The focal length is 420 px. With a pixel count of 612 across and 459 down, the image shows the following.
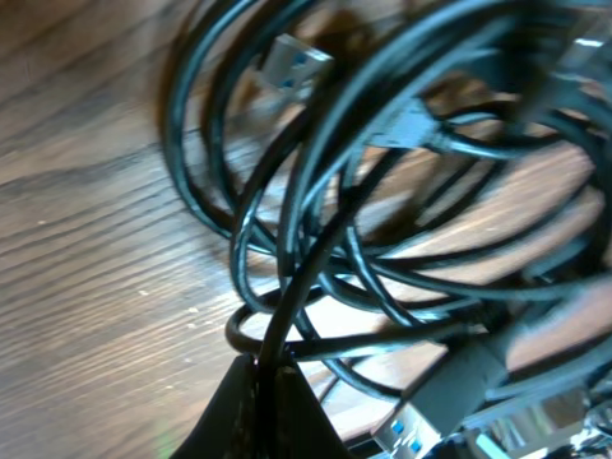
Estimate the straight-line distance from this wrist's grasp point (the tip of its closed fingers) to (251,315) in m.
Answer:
0.06

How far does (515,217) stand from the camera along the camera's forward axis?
18.5cm

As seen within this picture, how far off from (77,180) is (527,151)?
0.12 meters

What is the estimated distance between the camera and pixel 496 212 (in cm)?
17.6

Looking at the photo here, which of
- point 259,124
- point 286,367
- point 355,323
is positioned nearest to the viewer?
point 286,367

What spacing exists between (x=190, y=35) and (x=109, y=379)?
0.15 m

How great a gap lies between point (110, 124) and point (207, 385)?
0.15 metres

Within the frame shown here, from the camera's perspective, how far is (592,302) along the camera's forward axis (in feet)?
1.01

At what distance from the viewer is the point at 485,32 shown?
0.09 metres

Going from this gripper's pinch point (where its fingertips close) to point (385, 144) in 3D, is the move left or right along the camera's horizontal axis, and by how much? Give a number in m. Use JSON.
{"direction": "right", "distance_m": 0.029}

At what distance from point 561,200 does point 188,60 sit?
168 millimetres

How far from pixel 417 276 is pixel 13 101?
12.6 centimetres

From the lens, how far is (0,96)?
0.08 metres

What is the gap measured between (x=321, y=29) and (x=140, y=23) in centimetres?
3.9

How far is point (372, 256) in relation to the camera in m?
0.15

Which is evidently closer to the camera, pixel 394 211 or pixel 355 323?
pixel 394 211

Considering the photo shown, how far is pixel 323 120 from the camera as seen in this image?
9.5 cm

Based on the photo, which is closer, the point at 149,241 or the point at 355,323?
the point at 149,241

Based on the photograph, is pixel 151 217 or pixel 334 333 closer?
pixel 151 217

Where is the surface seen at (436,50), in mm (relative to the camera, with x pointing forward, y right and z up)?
(92, 28, 39)

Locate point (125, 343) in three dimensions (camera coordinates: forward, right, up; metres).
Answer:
(0.154, -0.069, -0.044)

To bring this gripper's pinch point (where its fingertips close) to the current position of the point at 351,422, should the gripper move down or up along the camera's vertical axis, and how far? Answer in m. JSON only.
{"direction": "down", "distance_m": 0.115}

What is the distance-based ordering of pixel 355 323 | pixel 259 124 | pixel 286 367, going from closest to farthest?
pixel 286 367 → pixel 259 124 → pixel 355 323

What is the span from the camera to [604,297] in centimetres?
30.8

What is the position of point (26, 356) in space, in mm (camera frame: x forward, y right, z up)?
(139, -100, -45)

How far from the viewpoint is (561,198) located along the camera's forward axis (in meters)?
0.18

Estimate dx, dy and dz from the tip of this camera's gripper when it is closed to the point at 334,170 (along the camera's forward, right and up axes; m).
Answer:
(0.006, 0.016, 0.048)
